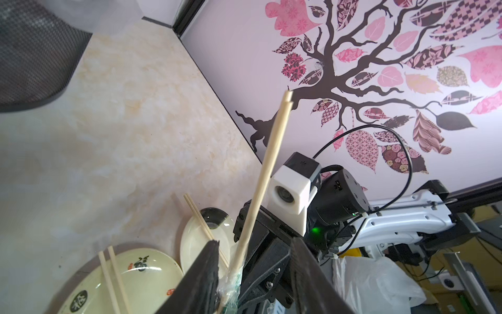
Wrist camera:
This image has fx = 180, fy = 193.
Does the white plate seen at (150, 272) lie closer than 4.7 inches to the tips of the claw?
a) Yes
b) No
b
